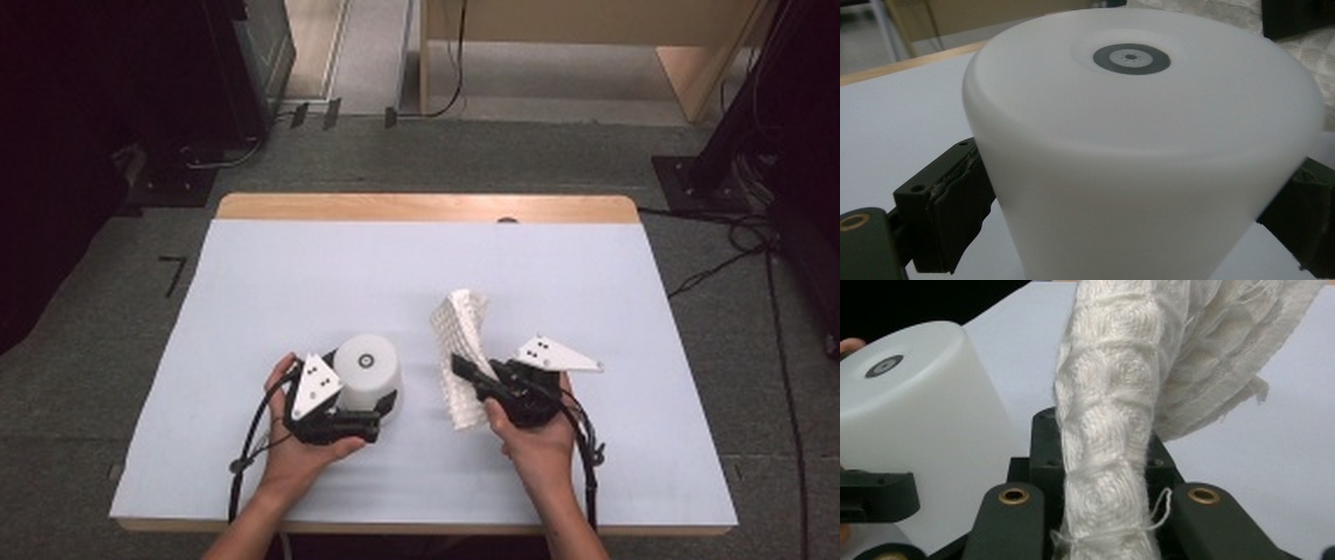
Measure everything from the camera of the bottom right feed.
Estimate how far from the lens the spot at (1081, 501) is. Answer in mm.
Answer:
68 mm
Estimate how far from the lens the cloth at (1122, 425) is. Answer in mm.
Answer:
71 mm
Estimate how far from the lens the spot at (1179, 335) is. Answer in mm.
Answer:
82 mm
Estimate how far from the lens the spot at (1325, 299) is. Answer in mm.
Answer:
326 mm
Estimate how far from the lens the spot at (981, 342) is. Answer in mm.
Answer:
475 mm
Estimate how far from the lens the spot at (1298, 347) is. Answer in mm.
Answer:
288 mm
